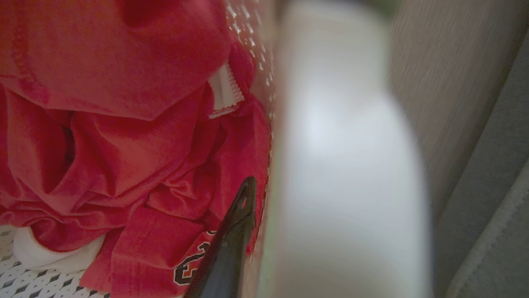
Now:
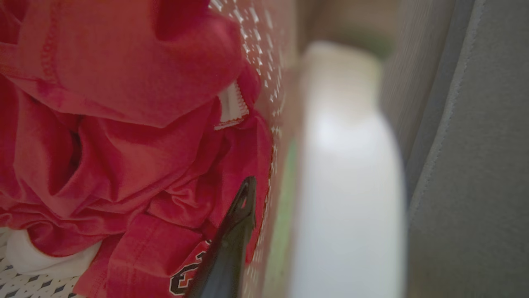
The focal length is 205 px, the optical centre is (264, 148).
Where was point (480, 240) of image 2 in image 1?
out of view
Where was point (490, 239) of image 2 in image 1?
out of view
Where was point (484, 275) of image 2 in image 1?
out of view
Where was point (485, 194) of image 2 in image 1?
out of view
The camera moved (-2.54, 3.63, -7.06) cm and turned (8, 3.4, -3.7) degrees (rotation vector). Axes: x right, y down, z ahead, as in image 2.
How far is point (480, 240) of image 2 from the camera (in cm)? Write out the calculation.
Match in image 1: out of view, so can't triangulate
Depth by eye ≈ 15.2 cm
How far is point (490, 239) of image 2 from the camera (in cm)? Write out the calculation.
Match in image 1: out of view, so can't triangulate
Depth by eye ≈ 14.5 cm
